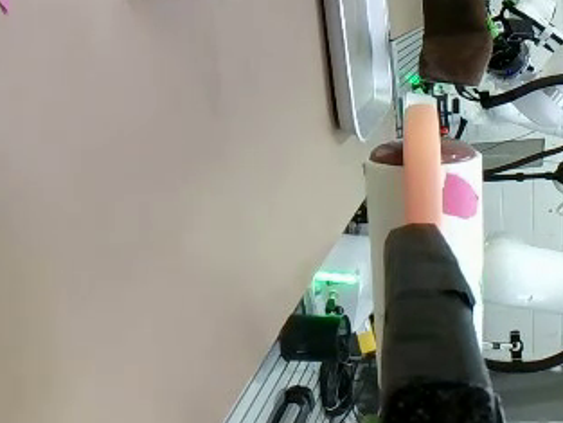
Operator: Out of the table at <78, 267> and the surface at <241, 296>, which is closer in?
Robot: table at <78, 267>
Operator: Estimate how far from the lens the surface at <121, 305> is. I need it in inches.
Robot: 15.5
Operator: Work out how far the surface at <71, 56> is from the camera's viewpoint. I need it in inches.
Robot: 13.8
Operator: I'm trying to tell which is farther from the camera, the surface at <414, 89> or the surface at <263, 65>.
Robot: surface at <414, 89>
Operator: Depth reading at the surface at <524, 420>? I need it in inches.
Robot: 148.6
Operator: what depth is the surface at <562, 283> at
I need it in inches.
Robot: 38.9
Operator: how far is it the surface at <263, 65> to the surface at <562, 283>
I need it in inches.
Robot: 25.6
